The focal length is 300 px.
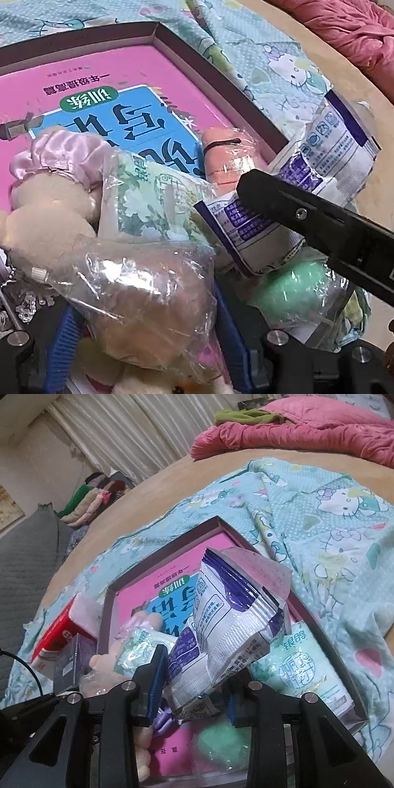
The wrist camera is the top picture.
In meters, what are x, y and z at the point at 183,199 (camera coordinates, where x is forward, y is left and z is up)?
(0.159, 0.007, -0.001)

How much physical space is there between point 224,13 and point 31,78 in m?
0.34

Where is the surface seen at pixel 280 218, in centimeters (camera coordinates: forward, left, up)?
(12.8, -3.7, -0.9)

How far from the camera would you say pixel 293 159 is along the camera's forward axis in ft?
0.49

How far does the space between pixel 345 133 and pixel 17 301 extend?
0.18m

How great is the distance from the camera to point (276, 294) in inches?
6.01

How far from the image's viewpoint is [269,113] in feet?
0.93

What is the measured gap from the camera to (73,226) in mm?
123

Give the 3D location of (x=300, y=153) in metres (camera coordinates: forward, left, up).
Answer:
(0.149, -0.055, 0.023)

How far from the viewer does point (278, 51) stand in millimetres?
387

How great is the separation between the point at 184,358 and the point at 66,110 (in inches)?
7.41

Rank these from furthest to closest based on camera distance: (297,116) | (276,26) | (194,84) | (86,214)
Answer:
(276,26) > (297,116) > (194,84) > (86,214)

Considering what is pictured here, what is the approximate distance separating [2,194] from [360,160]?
208 millimetres

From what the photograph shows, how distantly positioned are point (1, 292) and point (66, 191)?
5.8 centimetres

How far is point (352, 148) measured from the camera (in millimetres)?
144

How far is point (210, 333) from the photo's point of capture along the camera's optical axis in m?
0.10

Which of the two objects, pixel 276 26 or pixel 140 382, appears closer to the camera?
pixel 140 382

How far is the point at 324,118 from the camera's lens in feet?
0.48

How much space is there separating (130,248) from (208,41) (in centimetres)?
26.9

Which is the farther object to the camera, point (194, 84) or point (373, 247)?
point (194, 84)

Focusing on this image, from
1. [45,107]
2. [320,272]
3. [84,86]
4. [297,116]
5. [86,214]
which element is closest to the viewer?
[86,214]

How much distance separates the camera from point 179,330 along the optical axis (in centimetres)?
9.2

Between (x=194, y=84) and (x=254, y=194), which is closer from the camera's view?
(x=254, y=194)
